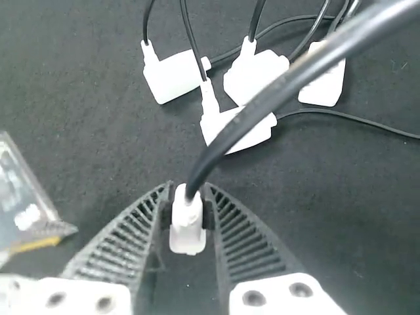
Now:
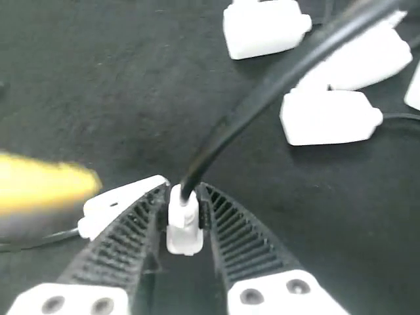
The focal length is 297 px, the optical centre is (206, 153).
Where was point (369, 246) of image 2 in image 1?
[295, 221]
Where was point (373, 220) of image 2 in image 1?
[293, 199]
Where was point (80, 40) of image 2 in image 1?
[38, 122]
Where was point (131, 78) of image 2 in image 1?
[83, 140]
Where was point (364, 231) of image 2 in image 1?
[289, 210]
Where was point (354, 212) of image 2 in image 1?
[277, 197]
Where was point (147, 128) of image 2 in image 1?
[102, 176]
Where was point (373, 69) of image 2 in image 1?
[261, 84]
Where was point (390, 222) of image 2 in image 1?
[308, 197]
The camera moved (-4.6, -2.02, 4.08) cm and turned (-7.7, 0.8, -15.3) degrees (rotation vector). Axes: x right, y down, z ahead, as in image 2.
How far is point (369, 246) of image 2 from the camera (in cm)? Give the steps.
Match in image 1: (295, 221)
Lens distortion: small
With the camera's turn undone = (295, 221) rotated by (7.7, -0.8, 15.3) degrees = (273, 200)
Disparity in x = 273 - 369 = -96 px
Pixels from centre = 273 - 206 = 67 px
Depth = (focal length · move right - pixels from centre · move ahead) / disparity = (297 · (-4.6) - 67 · 4.08) / (-96) = (-1366.2 - 273.36) / (-96) = -1639.56 / (-96) = 17.1 cm
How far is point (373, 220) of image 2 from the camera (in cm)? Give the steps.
Match in image 1: (293, 199)
Lens distortion: small
With the camera's turn undone = (293, 199) rotated by (7.7, -0.8, 15.3) degrees = (278, 179)
Disparity in x = 278 - 373 = -95 px
Pixels from centre = 278 - 206 = 72 px
Depth = (focal length · move right - pixels from centre · move ahead) / disparity = (297 · (-4.6) - 72 · 4.08) / (-95) = (-1366.2 - 293.76) / (-95) = -1659.96 / (-95) = 17.5 cm
